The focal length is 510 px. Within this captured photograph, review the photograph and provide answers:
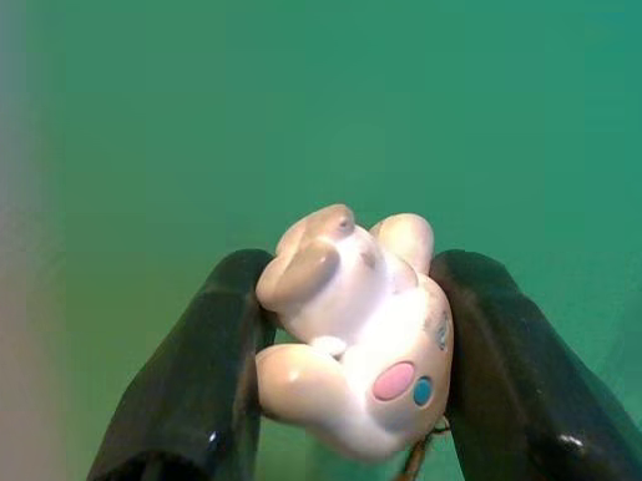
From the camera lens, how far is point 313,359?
2.89 inches

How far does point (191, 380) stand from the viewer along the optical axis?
0.206 ft

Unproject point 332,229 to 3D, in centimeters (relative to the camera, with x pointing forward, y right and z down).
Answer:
(7.8, 0.2, -0.2)

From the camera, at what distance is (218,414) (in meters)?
0.060

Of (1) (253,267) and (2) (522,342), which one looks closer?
(2) (522,342)

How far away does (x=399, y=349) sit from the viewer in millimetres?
76

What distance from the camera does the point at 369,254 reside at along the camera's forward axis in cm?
7.8

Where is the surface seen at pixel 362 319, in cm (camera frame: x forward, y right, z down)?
(7.8, 0.6, 1.2)

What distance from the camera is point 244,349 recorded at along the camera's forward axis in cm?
7.0

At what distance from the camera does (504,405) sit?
0.065m

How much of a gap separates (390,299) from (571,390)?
2.8 cm

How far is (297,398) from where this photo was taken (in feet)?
0.235

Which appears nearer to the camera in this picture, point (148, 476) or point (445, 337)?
point (148, 476)

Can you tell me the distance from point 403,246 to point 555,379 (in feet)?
0.117

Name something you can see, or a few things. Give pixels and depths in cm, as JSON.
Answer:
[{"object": "white bear-shaped key charm", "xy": [355, 345], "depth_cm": 7.8}]
